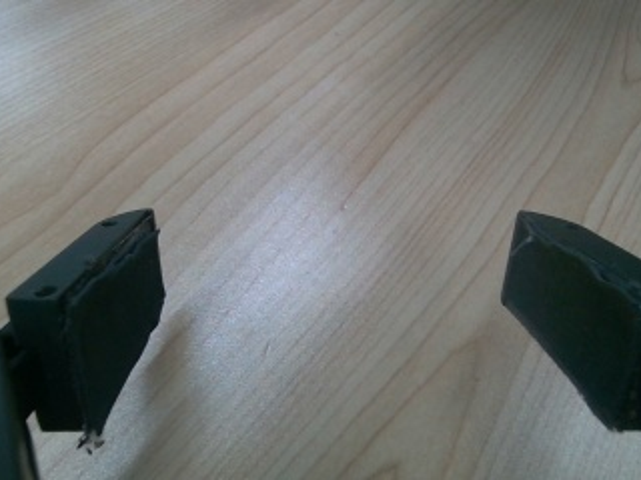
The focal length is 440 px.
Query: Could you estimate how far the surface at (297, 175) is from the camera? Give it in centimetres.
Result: About 14.3 centimetres.
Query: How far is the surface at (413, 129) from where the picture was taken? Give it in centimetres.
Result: That's 15.9 centimetres.
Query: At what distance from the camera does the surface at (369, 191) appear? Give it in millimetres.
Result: About 143 millimetres.
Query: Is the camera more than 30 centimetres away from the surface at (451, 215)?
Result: no
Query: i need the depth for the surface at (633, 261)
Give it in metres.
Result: Its depth is about 0.076 metres.
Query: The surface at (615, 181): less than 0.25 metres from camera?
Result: yes
